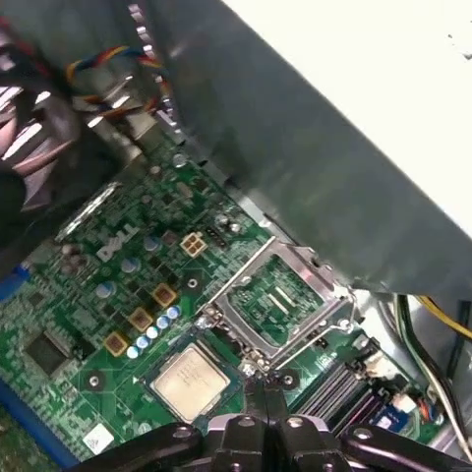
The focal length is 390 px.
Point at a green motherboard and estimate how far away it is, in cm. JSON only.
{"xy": [105, 343], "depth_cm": 20.6}
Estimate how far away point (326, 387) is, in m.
0.212
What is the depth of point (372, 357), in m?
0.206
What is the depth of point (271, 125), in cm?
11.9
